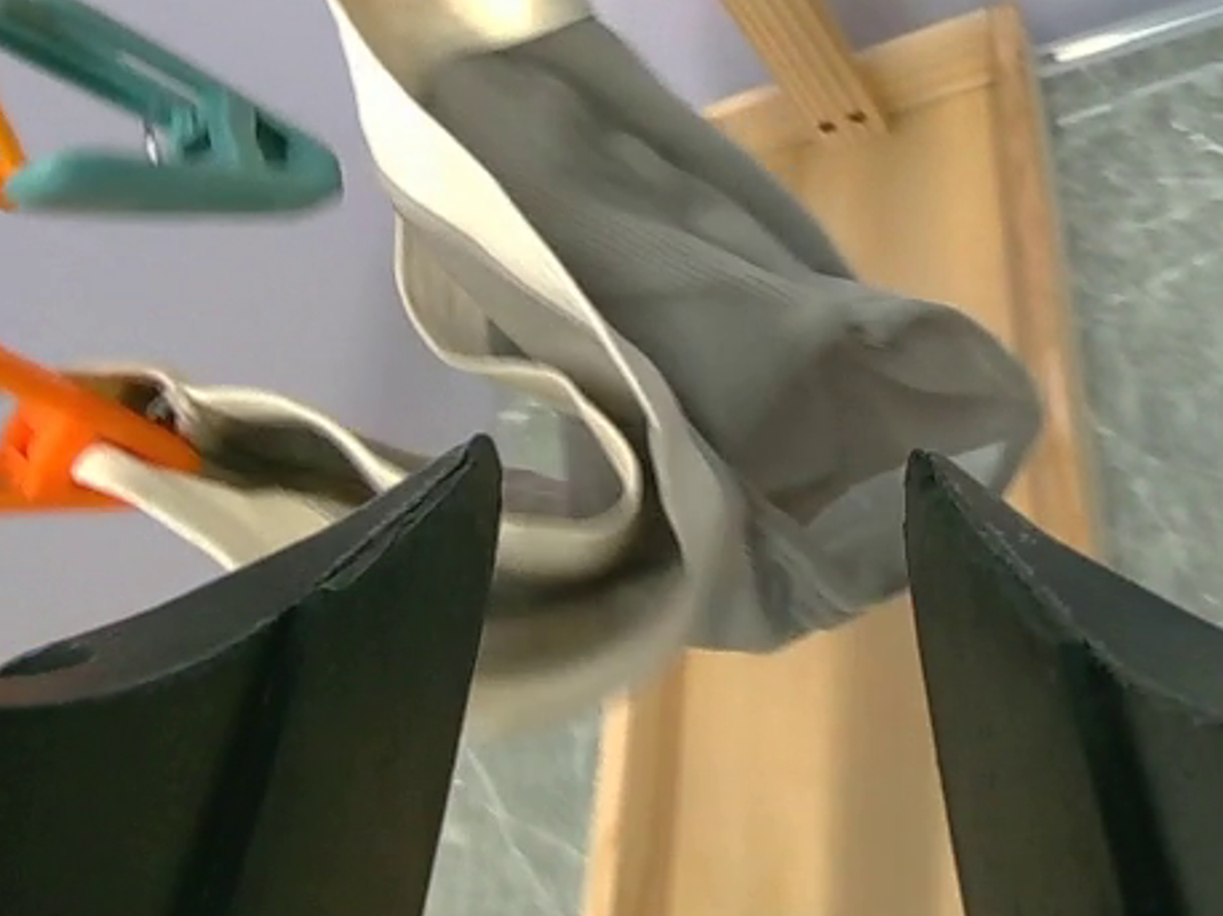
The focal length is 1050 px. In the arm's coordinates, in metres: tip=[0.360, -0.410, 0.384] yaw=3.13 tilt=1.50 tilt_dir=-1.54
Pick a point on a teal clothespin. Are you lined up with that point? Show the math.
Teal clothespin: at (220, 156)
Spot straight below the gripper: (1179, 856)
Offset right in the image ~ -0.064 m
Offset up in the image ~ 0.051 m
Image right, in the arm's axes = (cos(yaw), sin(yaw)) = (cos(3.13), sin(3.13)) = (-1.000, 0.012)
Image up, in the arm's axes = (-sin(yaw), cos(yaw)) = (-0.012, -1.000)
Move = offset right * image right + offset up * image up = -0.064 * (-1.000, 0.012) + 0.051 * (-0.012, -1.000) = (0.063, -0.052) m
Goal = tip + move = (0.360, -0.410) + (0.063, -0.052) = (0.423, -0.462) m
Distance to move = sqrt(0.063**2 + (-0.052)**2) = 0.082 m
Lined up (within 0.02 m)? 0.082 >= 0.02, so no
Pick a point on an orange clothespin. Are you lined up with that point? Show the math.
Orange clothespin: at (54, 433)
Spot straight below the gripper: (1179, 856)
Offset right in the image ~ -0.094 m
Offset up in the image ~ 0.011 m
Image right, in the arm's axes = (cos(yaw), sin(yaw)) = (cos(3.13), sin(3.13)) = (-1.000, 0.012)
Image up, in the arm's axes = (-sin(yaw), cos(yaw)) = (-0.012, -1.000)
Move = offset right * image right + offset up * image up = -0.094 * (-1.000, 0.012) + 0.011 * (-0.012, -1.000) = (0.094, -0.012) m
Goal = tip + move = (0.360, -0.410) + (0.094, -0.012) = (0.454, -0.422) m
Distance to move = sqrt(0.094**2 + (-0.012)**2) = 0.095 m
Lined up (within 0.02 m)? 0.095 >= 0.02, so no
